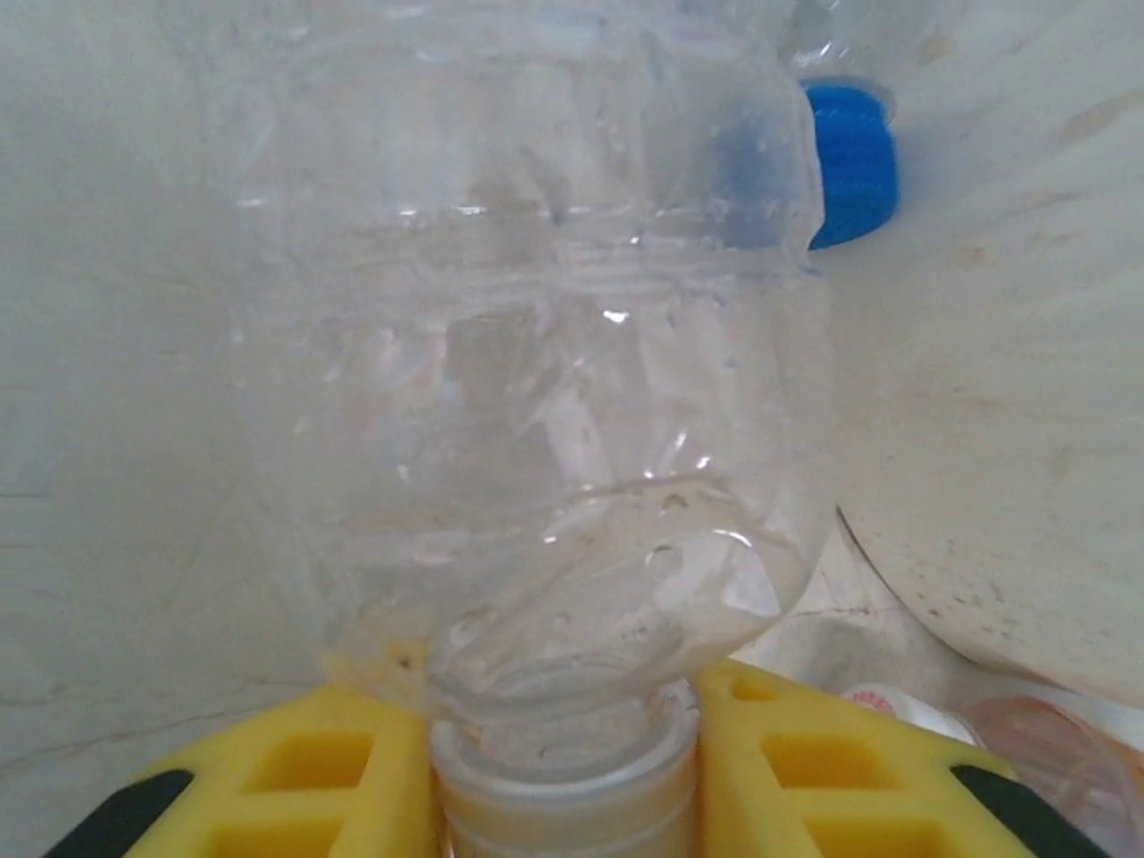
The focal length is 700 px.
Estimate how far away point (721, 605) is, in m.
0.077
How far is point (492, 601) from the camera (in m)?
0.072
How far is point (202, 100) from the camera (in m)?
0.105
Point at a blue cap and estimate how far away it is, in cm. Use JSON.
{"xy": [855, 143], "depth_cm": 11.3}
